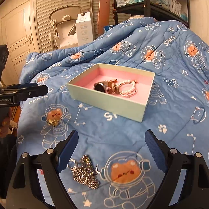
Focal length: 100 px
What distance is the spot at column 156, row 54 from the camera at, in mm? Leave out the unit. 313
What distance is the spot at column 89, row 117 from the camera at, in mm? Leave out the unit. 214
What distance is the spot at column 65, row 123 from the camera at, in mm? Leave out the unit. 204
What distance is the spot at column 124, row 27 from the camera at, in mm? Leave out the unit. 371
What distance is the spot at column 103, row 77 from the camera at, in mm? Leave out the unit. 342
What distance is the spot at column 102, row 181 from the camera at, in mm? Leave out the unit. 120
